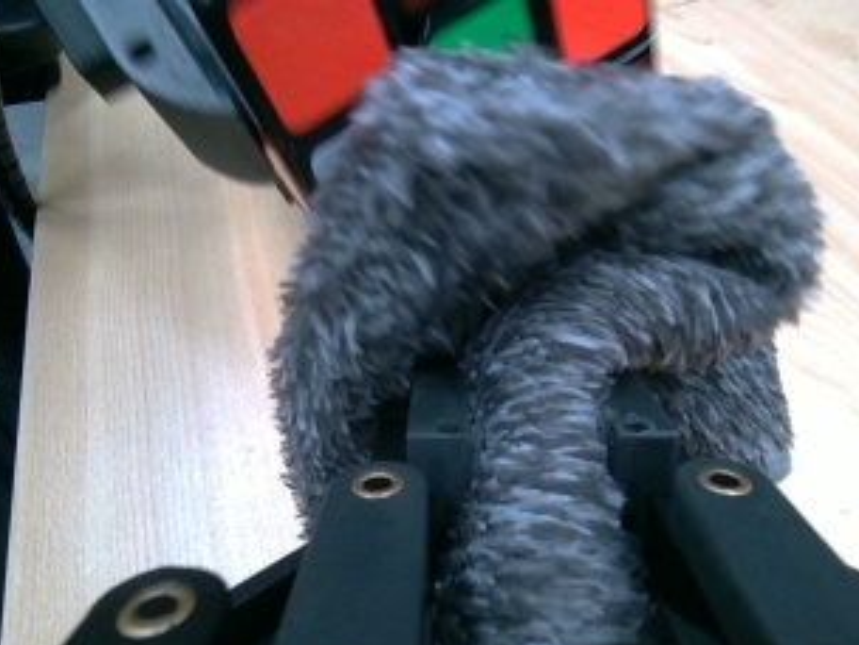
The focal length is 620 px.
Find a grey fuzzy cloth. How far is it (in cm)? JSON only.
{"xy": [563, 236], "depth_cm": 8.4}
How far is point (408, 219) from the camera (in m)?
0.080
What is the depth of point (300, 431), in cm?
9.0
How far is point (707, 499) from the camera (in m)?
0.065
